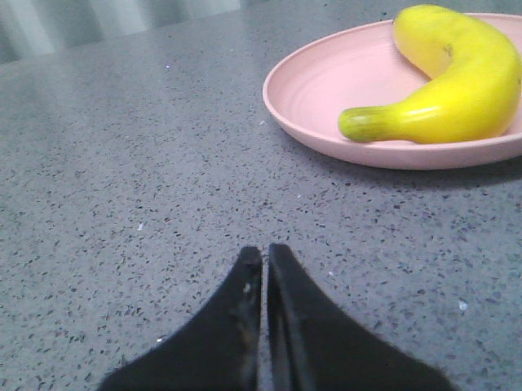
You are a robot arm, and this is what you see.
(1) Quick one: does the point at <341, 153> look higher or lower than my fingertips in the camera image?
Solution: Higher
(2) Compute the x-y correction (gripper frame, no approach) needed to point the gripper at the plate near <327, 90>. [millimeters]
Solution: Right: 54 millimeters / up: 27 millimeters
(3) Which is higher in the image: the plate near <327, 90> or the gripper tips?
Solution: The plate near <327, 90>
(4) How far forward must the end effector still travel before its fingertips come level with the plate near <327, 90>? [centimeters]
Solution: 21.8 centimeters
